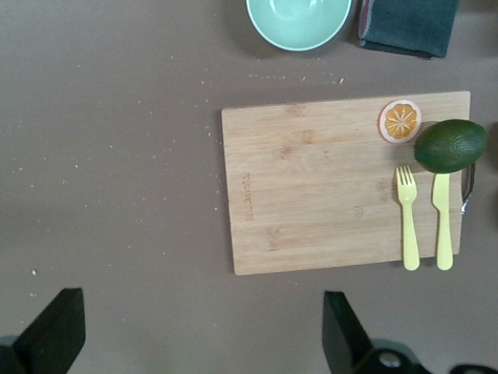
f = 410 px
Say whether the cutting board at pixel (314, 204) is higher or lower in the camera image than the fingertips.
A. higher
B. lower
A.
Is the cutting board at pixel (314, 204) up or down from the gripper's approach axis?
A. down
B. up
A.
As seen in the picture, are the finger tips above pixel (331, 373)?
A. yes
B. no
A.
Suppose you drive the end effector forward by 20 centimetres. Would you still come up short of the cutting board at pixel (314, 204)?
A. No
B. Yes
B.
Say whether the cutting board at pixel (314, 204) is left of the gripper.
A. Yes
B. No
B.
